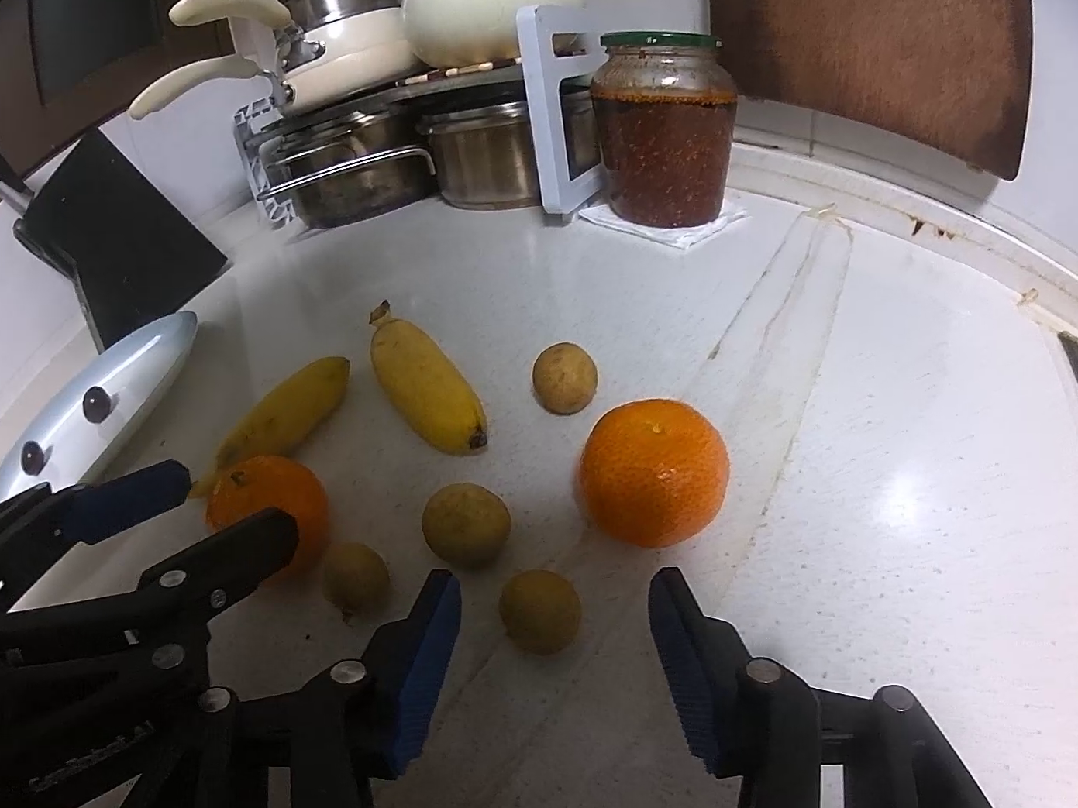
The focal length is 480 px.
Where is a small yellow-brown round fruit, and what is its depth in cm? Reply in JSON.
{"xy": [539, 604], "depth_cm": 12.2}
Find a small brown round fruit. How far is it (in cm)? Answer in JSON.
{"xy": [466, 524], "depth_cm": 14.1}
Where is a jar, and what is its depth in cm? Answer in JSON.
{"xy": [664, 97], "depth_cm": 23.0}
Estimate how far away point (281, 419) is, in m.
0.182
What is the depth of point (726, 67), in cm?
27.7
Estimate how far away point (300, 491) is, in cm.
14.6
